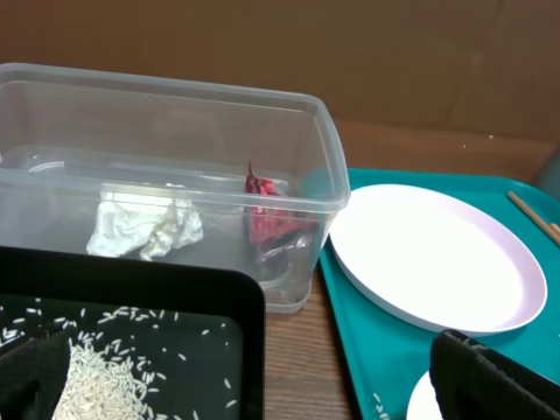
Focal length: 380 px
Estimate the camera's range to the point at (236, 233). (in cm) Somewhere near 24.7 centimetres.
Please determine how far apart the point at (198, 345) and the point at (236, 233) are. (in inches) Best guess: 3.3 inches.
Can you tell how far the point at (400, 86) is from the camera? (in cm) It's roughly 59.1 centimetres from the lens.
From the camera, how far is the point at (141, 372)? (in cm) Depth: 23.4 centimetres.
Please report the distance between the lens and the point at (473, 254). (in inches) The point at (473, 254) sits about 14.8 inches away.
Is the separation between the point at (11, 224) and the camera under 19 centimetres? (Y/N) N
